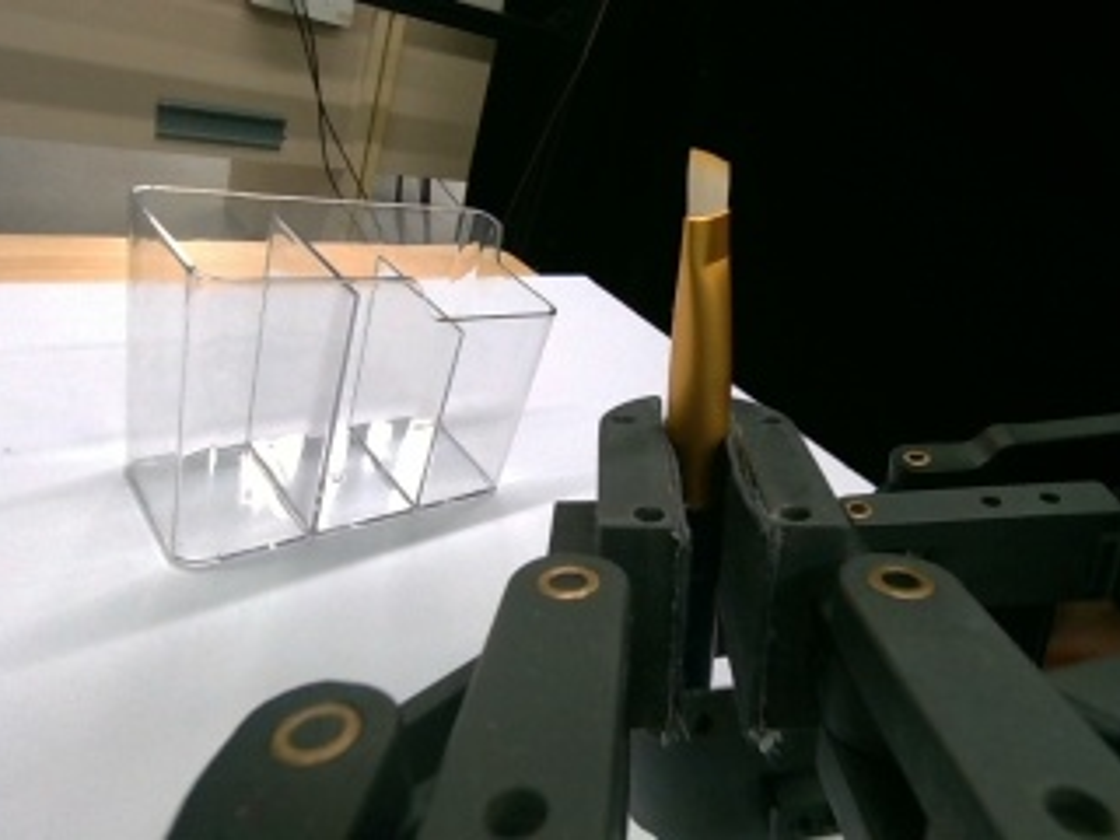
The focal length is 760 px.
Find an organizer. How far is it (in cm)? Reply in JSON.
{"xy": [337, 323], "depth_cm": 21.7}
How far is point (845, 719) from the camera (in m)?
0.07
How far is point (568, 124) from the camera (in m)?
1.32
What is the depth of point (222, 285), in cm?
18.8
